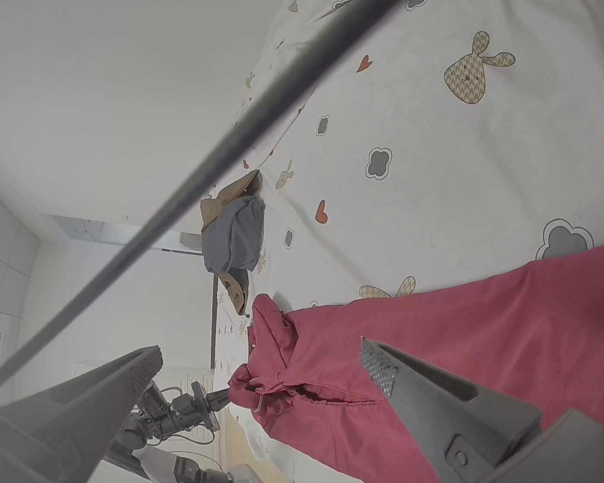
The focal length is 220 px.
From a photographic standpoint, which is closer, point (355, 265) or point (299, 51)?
point (355, 265)

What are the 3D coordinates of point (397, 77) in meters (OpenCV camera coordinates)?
(0.138, -0.218, 0.258)

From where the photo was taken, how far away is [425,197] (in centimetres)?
22.5

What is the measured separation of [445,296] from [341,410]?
19.4cm

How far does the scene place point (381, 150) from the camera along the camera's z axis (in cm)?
28.6

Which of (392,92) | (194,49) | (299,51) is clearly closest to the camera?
(392,92)

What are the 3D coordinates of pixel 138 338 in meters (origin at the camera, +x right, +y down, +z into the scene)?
(-2.172, 1.351, 2.402)

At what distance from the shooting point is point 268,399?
0.400 metres

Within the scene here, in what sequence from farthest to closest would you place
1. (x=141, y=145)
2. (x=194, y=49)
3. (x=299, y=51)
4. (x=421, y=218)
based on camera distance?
1. (x=141, y=145)
2. (x=194, y=49)
3. (x=299, y=51)
4. (x=421, y=218)

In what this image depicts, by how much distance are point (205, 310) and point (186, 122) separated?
2753mm

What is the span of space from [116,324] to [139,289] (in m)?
0.623

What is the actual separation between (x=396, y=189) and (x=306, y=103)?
37.5 cm

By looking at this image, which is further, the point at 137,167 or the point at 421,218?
the point at 137,167

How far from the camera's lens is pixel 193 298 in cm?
305.1

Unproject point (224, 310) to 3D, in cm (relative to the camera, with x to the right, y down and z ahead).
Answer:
(-35.9, 32.9, 98.9)

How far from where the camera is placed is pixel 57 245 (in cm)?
220.7

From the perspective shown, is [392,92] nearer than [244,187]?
Yes

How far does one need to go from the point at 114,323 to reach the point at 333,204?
3.470m

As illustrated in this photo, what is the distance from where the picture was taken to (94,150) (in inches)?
40.42

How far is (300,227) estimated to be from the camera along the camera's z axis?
1.497 ft

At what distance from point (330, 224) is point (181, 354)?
3.146 m

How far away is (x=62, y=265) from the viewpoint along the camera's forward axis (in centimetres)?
216.5

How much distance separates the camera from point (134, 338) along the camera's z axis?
2370mm
